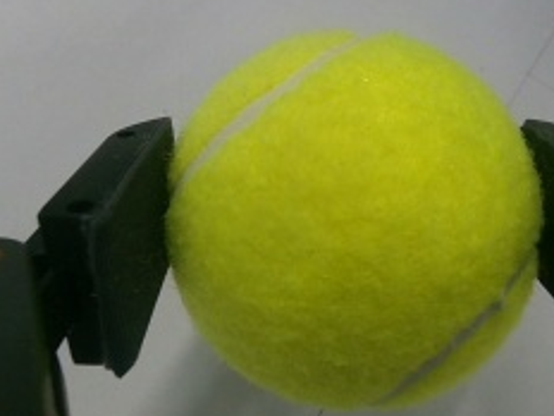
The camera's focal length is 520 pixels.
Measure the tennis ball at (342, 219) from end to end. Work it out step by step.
Actual span ≈ 6.8 cm
Edge pixels: (168, 219), (540, 219)
Apparent span = 540 - 168 = 372 px
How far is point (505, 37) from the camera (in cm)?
19.6
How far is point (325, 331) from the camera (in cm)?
8.3
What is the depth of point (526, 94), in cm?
18.6
